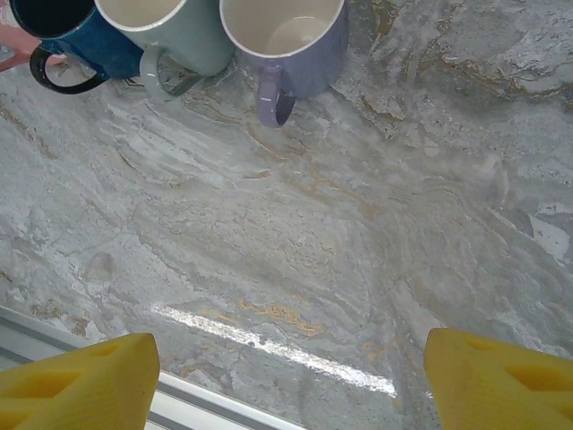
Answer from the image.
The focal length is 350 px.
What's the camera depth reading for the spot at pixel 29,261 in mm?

362

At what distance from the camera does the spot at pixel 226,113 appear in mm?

325

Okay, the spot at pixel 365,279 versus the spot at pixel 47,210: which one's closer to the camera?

spot at pixel 365,279

